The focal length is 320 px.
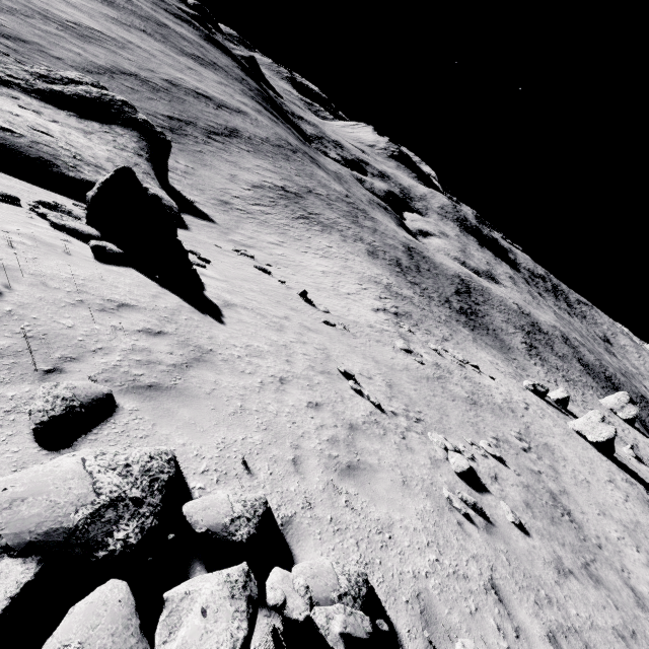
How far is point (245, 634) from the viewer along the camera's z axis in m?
2.65

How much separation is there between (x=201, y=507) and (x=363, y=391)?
26.2 ft

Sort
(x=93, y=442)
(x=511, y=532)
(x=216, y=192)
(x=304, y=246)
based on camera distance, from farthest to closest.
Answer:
(x=216, y=192) > (x=304, y=246) > (x=511, y=532) > (x=93, y=442)

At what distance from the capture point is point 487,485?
1018 cm

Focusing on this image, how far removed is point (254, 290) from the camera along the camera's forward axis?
1605 cm

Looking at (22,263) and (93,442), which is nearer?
(93,442)

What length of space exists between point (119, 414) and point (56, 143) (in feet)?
77.0

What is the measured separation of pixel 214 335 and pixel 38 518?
19.9 feet

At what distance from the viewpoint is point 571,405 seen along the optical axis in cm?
5247

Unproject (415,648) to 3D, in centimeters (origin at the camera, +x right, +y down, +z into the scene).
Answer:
(109, 390, 390)

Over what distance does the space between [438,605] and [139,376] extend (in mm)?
5821

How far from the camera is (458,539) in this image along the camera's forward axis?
6.48 metres

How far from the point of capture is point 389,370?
15555 millimetres

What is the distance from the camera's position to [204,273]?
14281 millimetres

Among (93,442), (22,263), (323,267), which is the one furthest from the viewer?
(323,267)

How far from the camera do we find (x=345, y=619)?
11.0ft

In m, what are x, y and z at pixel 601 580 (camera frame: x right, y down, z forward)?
(7.74, 7.14, 9.05)

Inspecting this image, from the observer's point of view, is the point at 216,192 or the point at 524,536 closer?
the point at 524,536

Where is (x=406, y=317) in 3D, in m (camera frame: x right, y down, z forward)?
(8.40, -0.68, 33.41)

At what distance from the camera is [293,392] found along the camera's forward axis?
8.25 m

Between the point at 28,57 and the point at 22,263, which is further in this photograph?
the point at 28,57

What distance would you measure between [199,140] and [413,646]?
62.3m

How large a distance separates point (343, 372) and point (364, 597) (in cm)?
786
